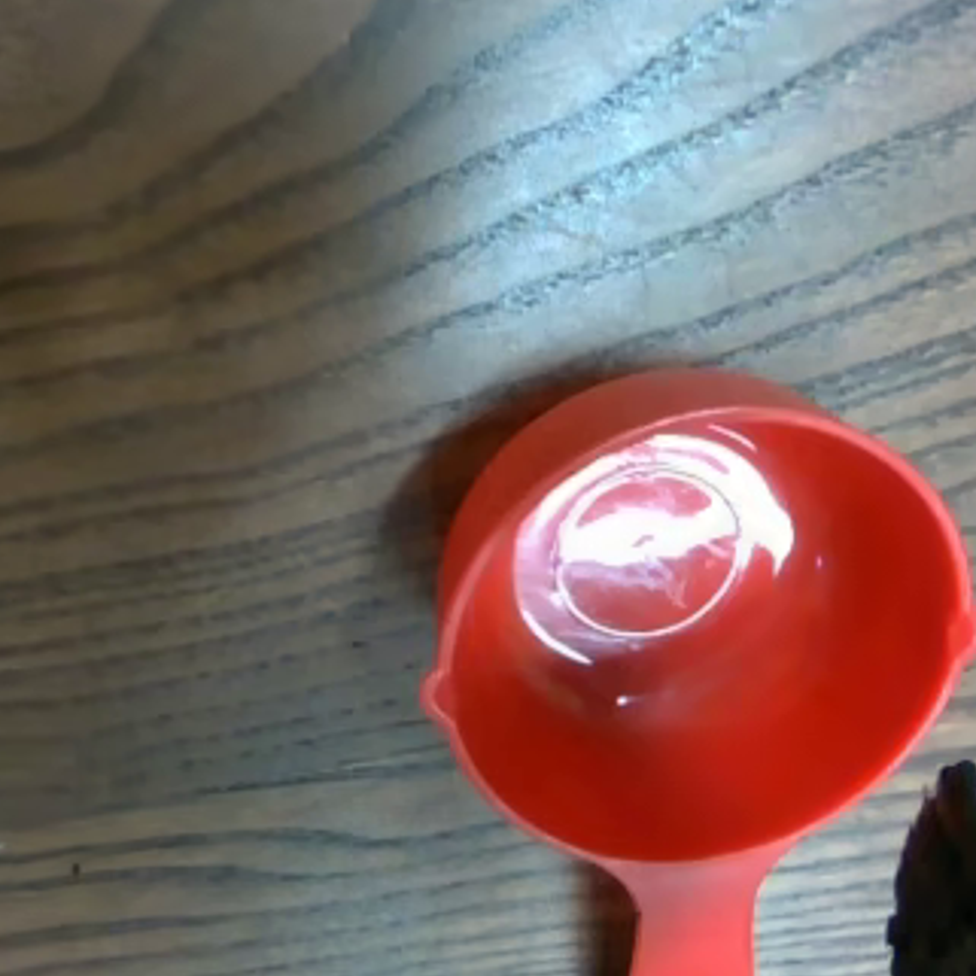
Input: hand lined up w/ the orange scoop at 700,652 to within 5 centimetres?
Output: Yes
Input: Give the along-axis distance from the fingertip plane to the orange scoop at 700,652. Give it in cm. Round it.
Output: The forward distance from the fingertips along the gripper's axis to the orange scoop at 700,652 is 5 centimetres.
